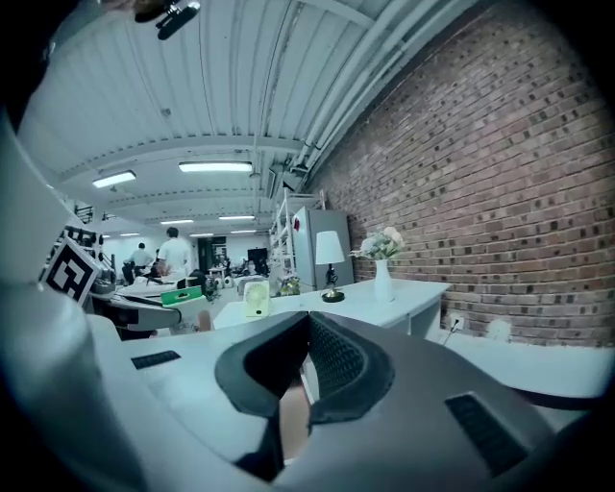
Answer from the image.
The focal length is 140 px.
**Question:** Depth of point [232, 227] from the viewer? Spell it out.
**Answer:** Four hundred forty-five centimetres.

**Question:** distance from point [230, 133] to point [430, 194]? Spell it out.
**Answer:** Two hundred sixty-eight centimetres.

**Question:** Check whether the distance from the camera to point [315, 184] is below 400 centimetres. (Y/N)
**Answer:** Y.

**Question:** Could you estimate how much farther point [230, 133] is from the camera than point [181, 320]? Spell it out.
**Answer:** One hundred sixty-six centimetres.

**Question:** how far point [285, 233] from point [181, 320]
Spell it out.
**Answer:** Two hundred twenty-nine centimetres.

